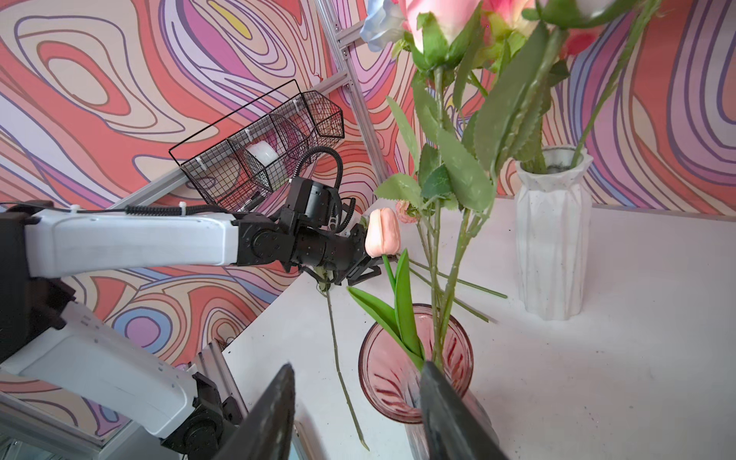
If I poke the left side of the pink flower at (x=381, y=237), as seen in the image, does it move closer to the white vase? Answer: yes
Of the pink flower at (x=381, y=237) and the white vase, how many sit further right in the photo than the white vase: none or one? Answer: none
